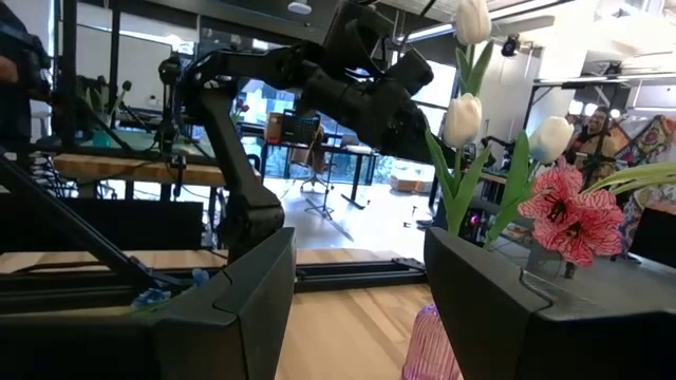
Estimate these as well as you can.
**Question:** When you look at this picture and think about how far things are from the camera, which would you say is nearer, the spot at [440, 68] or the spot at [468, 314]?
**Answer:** spot at [468, 314]

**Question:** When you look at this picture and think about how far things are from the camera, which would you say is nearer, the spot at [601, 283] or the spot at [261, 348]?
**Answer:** spot at [261, 348]

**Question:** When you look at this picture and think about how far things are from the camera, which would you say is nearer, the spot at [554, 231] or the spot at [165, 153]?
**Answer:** spot at [554, 231]

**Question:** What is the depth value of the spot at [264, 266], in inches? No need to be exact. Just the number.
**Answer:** 3

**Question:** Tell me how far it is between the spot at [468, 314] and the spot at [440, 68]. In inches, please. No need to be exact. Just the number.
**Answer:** 216

